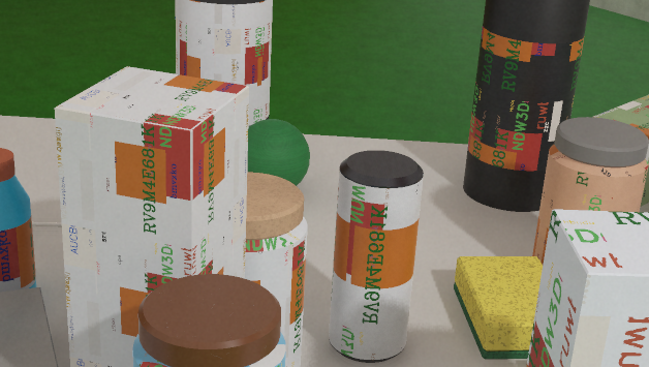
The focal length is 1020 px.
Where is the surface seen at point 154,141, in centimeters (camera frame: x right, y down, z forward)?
(-7.8, -1.9, 47.1)

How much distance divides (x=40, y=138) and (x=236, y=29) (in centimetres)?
23.7

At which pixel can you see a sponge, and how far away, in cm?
(499, 302), 69.8 cm

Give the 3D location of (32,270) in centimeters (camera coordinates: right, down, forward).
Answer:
(-20.2, 6.0, 71.1)

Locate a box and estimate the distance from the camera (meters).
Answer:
(142, 220), 0.490 meters

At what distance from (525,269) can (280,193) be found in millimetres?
236

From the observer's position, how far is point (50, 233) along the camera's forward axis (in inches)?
32.23

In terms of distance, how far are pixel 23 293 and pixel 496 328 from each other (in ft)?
1.022

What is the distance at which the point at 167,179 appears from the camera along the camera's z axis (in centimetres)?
47.6

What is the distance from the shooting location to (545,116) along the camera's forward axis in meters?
0.867

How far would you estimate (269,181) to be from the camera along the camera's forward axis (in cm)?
61.1

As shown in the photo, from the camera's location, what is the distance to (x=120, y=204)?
49.0cm

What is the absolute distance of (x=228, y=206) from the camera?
1.725ft

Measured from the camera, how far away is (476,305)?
0.699 m

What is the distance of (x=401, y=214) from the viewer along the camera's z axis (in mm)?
627
